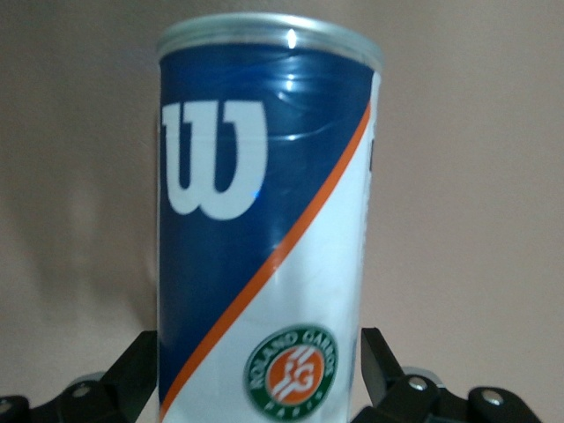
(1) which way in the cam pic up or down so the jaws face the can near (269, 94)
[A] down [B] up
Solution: B
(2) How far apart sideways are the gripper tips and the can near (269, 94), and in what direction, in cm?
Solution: Right 0.6 cm.
